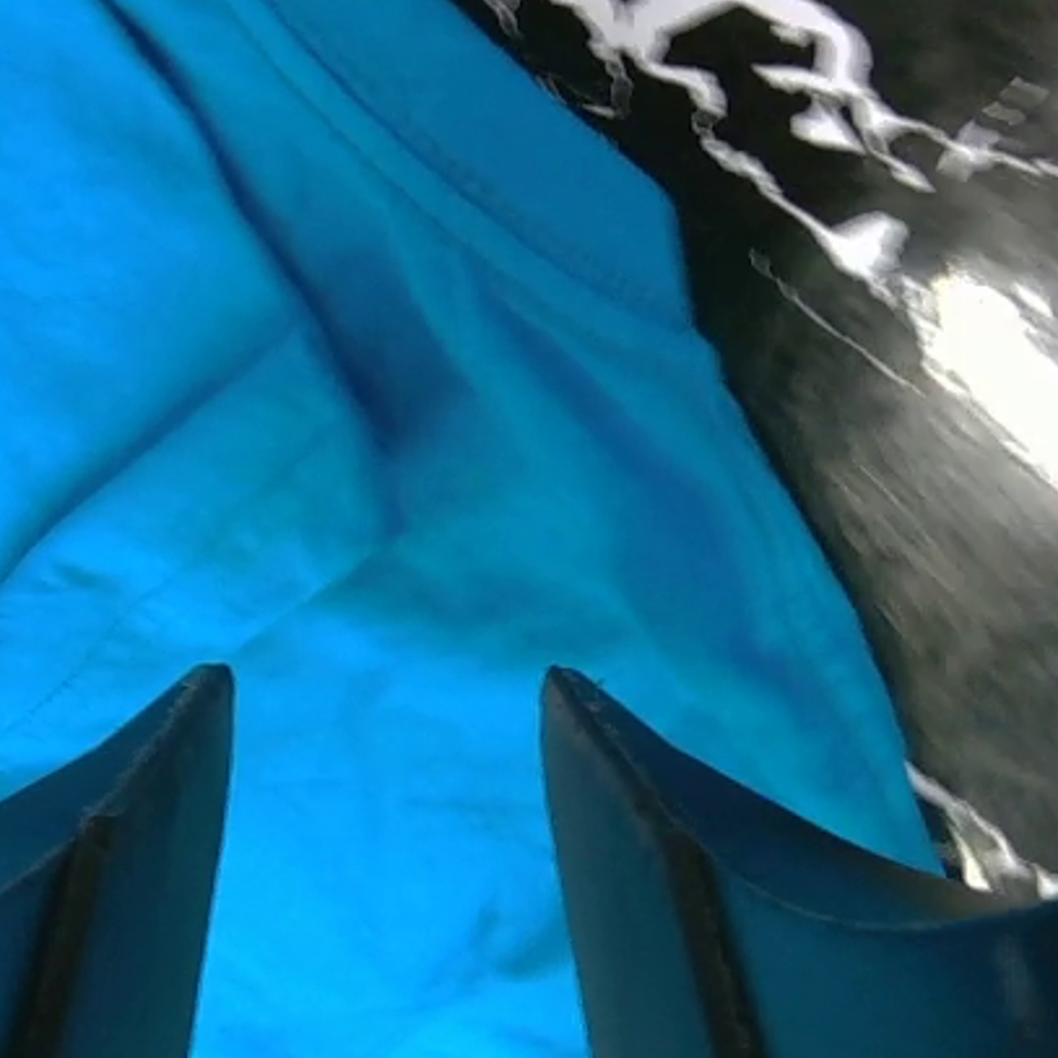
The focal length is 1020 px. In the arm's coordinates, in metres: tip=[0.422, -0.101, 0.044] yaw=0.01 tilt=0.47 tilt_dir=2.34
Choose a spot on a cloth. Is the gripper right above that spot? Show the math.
Cloth: at (74, 313)
Going straight down, the gripper lands at: (444, 583)
Offset right in the image: about -0.065 m
Offset up in the image: about 0.042 m
Image right, in the arm's axes = (cos(yaw), sin(yaw)) = (cos(0.01), sin(0.01)) = (1.000, 0.010)
Image up, in the arm's axes = (-sin(yaw), cos(yaw)) = (-0.010, 1.000)
Move = offset right * image right + offset up * image up = -0.065 * (1.000, 0.010) + 0.042 * (-0.010, 1.000) = (-0.065, 0.041) m
New position = tip + move = (0.422, -0.101) + (-0.065, 0.041) = (0.357, -0.060) m
Distance to move = sqrt((-0.065)^2 + 0.041^2) = 0.077 m
Lined up (within 0.02 m)? 0.077 >= 0.02, so no
